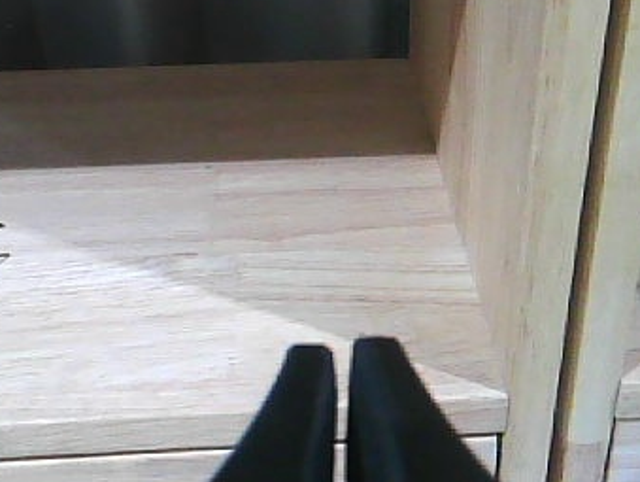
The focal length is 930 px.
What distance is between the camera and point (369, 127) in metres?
0.51

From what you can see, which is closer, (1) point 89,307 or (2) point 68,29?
(1) point 89,307

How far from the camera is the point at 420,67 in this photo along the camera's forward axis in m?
0.54

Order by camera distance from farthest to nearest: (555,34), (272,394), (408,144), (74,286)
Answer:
(408,144) → (74,286) → (555,34) → (272,394)

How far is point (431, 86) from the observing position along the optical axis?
0.49 metres

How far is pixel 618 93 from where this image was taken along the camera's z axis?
0.884ft

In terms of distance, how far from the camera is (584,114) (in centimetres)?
27.0

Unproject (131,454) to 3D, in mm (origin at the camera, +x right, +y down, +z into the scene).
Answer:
(-66, 75, 338)

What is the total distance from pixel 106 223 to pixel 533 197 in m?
0.22

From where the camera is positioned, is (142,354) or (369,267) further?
(369,267)

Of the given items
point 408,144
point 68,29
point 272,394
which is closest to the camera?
point 272,394

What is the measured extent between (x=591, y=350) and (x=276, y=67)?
1.064ft

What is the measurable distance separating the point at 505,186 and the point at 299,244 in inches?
4.91

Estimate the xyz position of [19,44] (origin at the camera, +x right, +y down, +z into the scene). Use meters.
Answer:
(-0.210, -0.138, 0.652)

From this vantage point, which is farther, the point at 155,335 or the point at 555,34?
the point at 155,335

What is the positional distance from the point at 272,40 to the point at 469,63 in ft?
1.01

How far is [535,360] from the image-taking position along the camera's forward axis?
0.32 meters

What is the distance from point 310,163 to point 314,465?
15.46 inches

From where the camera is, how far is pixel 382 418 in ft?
0.31

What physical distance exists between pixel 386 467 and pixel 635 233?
234 millimetres

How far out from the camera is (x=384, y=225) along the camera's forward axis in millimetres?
427

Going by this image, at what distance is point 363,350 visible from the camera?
4.42 inches

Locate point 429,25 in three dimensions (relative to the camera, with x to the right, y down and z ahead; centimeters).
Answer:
(5.8, -11.3, 48.4)
